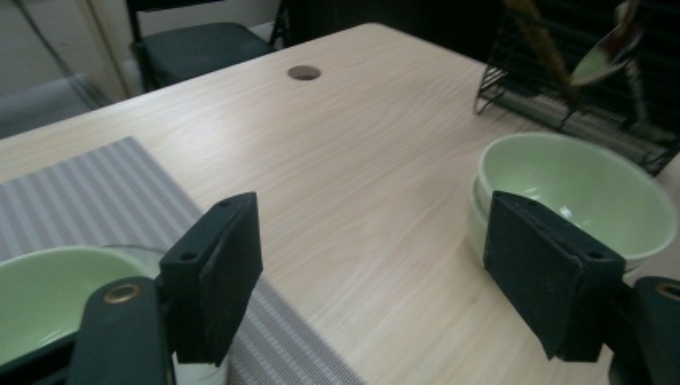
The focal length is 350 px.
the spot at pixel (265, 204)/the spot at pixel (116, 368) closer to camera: the spot at pixel (116, 368)
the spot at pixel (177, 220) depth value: 11.9 inches
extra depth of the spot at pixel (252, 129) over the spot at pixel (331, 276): 5.3 inches
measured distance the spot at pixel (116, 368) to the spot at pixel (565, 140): 12.5 inches
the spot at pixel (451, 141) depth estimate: 16.1 inches
